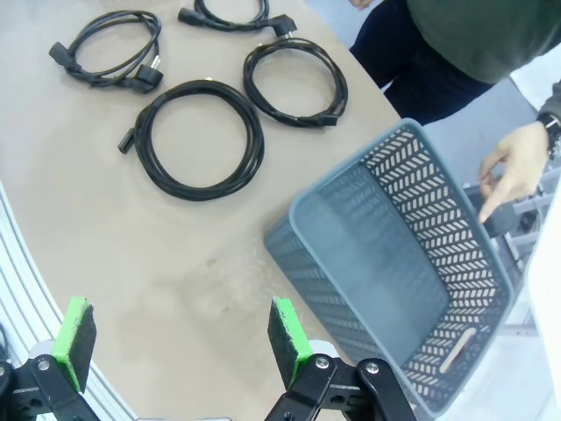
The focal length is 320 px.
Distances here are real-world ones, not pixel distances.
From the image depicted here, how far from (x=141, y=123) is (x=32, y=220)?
0.621 feet

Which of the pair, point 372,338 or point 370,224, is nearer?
point 372,338

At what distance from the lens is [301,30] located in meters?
0.49

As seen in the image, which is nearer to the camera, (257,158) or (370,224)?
(257,158)

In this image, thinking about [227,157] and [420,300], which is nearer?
[227,157]

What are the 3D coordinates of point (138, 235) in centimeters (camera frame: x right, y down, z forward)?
(-16.8, 2.2, 35.2)

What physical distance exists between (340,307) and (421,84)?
2.258 feet

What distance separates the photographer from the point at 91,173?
1.146 feet

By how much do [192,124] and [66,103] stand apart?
19.1 centimetres

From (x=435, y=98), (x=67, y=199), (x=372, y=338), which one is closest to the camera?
(x=372, y=338)

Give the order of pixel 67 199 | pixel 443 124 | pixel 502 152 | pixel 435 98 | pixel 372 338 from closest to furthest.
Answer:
pixel 372 338
pixel 67 199
pixel 502 152
pixel 435 98
pixel 443 124

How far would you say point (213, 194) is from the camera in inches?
14.90

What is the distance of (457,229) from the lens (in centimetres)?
39.0

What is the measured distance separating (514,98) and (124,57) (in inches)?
110.11

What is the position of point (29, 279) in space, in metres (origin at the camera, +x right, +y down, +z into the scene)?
(-0.306, 0.076, 0.298)

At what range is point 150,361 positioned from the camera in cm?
32.3

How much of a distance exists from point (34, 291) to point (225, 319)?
0.799 ft

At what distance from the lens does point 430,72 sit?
67.4cm

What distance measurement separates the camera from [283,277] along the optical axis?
39.3 centimetres

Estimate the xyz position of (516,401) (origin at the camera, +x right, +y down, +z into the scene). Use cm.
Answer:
(68.5, 53.4, 62.3)

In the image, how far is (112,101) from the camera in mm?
375

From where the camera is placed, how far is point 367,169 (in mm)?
463

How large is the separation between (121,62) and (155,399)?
45.5 cm
